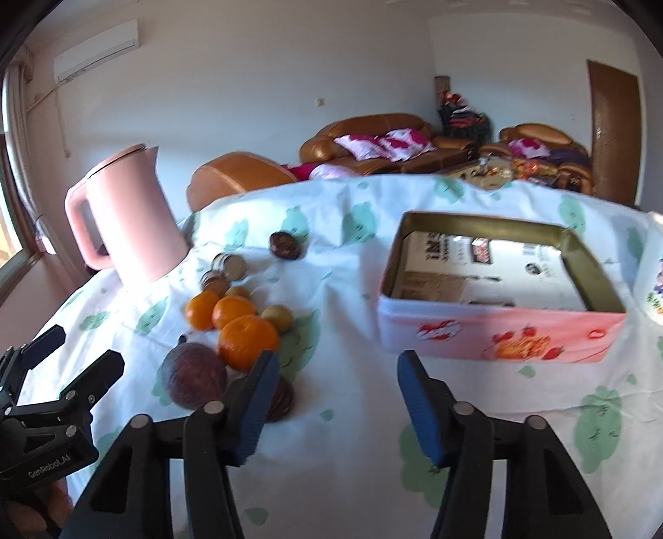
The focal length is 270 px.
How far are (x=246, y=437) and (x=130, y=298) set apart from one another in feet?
1.437

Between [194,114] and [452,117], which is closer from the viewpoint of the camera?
[194,114]

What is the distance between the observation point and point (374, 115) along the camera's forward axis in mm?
2801

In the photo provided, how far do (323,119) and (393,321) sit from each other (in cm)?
294.4

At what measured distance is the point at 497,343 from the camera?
5.47 inches

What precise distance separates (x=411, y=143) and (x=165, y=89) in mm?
2517

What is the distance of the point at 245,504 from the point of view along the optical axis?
0.100m

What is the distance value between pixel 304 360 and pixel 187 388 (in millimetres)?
90

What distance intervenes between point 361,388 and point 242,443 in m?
0.113

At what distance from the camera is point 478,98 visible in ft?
10.082

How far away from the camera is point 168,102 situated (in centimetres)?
158.9

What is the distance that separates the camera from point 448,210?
0.283 meters

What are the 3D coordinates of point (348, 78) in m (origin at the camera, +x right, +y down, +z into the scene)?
(0.184, -2.295, 2.572)

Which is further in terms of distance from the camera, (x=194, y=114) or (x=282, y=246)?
(x=194, y=114)

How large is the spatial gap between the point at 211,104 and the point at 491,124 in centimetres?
384.1

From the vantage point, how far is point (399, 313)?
6.12 inches

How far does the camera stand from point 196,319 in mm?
224

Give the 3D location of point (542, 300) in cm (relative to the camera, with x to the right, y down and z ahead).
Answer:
(19.0, 2.4, 18.3)

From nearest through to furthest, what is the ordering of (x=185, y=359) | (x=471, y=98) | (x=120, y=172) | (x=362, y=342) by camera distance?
1. (x=185, y=359)
2. (x=362, y=342)
3. (x=120, y=172)
4. (x=471, y=98)

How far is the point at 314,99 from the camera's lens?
2.434 m

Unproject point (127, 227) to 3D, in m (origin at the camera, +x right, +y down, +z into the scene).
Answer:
(-0.302, -0.068, 0.306)

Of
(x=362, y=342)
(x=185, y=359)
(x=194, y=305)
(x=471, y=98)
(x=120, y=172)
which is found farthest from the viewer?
(x=471, y=98)

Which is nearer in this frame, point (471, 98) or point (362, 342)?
point (362, 342)
